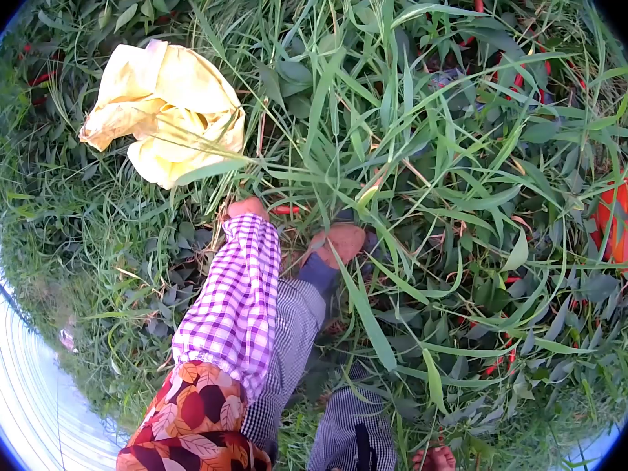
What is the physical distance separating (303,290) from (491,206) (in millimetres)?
353

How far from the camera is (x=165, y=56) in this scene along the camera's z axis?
231 millimetres

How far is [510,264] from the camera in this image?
0.745ft

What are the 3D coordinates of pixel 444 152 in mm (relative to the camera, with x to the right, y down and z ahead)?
(162, -102, 255)

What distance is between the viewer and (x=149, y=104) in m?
0.304

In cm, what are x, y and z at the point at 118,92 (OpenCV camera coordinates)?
(-32.7, -24.2, 24.7)

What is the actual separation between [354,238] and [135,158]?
1.551 feet

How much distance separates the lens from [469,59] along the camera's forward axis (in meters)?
0.342

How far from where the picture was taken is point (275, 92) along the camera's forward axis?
0.311 meters

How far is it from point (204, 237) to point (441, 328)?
580mm

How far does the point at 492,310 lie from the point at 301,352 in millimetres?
350

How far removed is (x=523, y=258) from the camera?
221 millimetres

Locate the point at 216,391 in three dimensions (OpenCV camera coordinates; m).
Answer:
(-0.077, 0.123, 0.149)

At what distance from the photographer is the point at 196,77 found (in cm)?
28.5

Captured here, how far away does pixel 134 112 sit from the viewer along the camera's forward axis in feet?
0.943

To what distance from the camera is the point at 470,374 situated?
0.407 metres

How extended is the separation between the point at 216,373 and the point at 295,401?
0.546 m
